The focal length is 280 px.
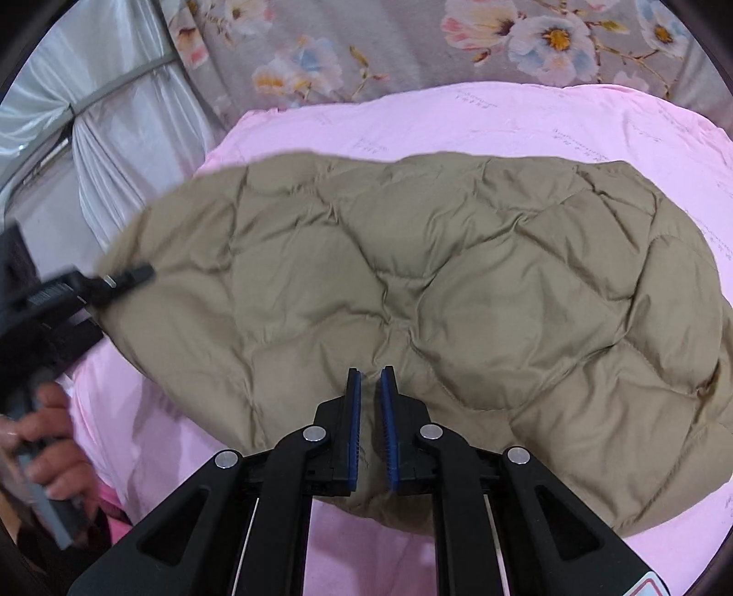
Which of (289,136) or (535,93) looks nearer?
(535,93)

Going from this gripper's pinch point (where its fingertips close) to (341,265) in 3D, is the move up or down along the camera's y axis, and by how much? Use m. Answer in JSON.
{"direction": "up", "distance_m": 0.060}

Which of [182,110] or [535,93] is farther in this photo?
[182,110]

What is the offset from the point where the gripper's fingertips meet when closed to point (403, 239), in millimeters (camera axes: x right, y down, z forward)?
(18, -73, 21)

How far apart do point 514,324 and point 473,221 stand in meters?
0.07

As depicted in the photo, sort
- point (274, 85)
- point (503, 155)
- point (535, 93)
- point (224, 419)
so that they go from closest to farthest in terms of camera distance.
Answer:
point (224, 419) → point (503, 155) → point (535, 93) → point (274, 85)

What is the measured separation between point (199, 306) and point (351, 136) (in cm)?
46.2

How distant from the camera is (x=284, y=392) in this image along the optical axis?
0.424 ft

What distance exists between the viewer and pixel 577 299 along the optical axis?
109mm

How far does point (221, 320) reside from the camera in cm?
15.7

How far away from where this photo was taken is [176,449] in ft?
0.66

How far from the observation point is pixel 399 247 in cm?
15.0

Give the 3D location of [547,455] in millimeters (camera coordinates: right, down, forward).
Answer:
(72, 60, 87)

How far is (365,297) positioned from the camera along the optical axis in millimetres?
146

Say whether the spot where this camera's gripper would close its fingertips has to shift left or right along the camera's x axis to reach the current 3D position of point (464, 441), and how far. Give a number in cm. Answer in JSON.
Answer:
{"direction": "right", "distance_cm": 2.5}

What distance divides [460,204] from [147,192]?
27.31 inches

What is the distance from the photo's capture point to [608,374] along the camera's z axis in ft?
0.29

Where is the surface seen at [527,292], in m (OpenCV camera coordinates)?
(0.077, -0.007, 0.122)

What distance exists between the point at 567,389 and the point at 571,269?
63 millimetres

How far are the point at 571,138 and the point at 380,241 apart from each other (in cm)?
37.5

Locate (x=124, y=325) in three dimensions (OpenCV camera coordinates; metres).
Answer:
(-0.171, 0.012, 0.145)

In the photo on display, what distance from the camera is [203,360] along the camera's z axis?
0.485 feet

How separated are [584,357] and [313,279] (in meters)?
0.14

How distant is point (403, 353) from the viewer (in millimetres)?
129

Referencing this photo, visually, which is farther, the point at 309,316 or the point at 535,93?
the point at 535,93

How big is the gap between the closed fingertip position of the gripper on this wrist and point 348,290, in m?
0.05

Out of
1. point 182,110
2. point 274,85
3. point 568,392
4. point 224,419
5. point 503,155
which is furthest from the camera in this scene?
point 274,85
